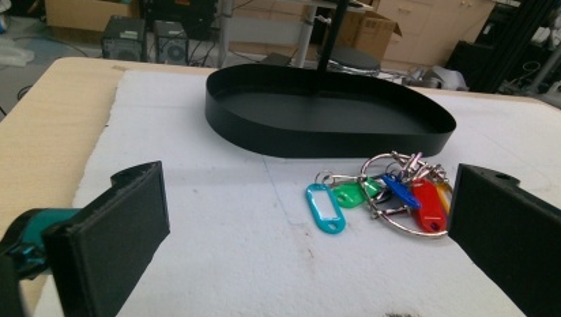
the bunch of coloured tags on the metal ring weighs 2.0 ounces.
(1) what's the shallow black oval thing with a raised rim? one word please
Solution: tray
(2) Which is closer to where the photo was taken from, the surface at x=177, y=246 or the surface at x=168, y=23?
Solution: the surface at x=177, y=246
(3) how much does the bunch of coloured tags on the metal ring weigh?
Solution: it weighs 2.0 ounces.
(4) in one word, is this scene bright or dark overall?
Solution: bright
(5) Can you tell how far the tray near x=330, y=124 is from the camera, in m? No need to be exact.
Solution: ~0.35m
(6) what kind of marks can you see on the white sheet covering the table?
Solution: faint dark smudges and scuffs
(7) what depth is the surface at x=403, y=185 at
Give it in m. No need to be exact.
Solution: ~0.25m
